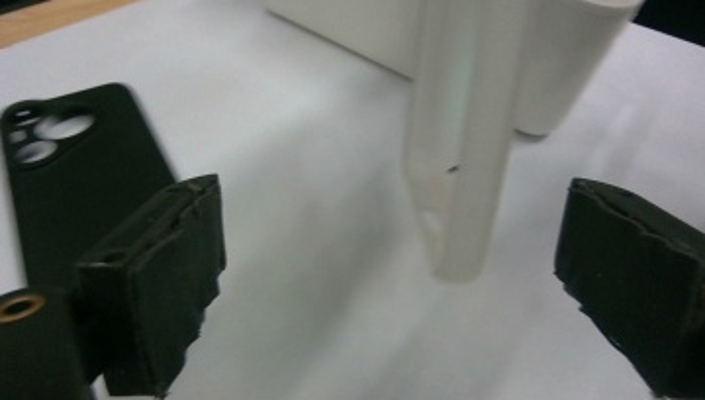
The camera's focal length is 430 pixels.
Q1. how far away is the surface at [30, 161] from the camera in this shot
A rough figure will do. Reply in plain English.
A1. Its depth is about 9 in.

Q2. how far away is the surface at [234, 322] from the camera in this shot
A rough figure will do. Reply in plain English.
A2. Its depth is about 7 in.

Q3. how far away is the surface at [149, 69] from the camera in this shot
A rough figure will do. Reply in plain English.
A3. Its depth is about 12 in.

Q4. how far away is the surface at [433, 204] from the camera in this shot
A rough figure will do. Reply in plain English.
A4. Its depth is about 9 in.

